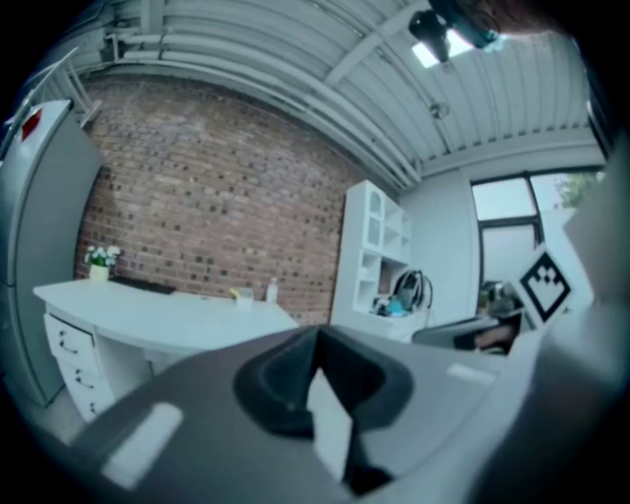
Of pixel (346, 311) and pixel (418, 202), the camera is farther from pixel (418, 202).
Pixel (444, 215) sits 157 cm from the camera.
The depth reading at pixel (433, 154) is 167 cm.
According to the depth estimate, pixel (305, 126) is 128 cm from the camera.
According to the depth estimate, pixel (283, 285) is 112 cm from the camera.
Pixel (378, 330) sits 90 cm from the camera.
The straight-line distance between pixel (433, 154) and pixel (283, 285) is 276 cm.
